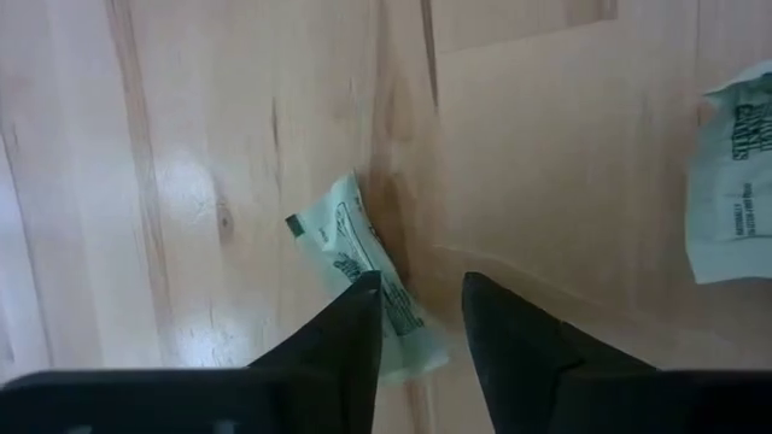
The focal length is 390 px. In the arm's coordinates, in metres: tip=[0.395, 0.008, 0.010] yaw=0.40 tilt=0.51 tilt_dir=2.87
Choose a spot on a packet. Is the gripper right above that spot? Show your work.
Packet: at (730, 168)
Spot straight below the gripper: (430, 286)
Offset right in the image ~ 0.067 m
Offset up in the image ~ 0.032 m
Image right, in the arm's axes = (cos(yaw), sin(yaw)) = (cos(0.40), sin(0.40)) = (0.921, 0.389)
Image up, in the arm's axes = (-sin(yaw), cos(yaw)) = (-0.389, 0.921)
Move = offset right * image right + offset up * image up = 0.067 * (0.921, 0.389) + 0.032 * (-0.389, 0.921) = (0.049, 0.056) m
Goal = tip + move = (0.395, 0.008) + (0.049, 0.056) = (0.444, 0.064) m
Distance to move = sqrt(0.049**2 + 0.056**2) = 0.074 m
Lined up (within 0.02 m)? 0.074 >= 0.02, so no
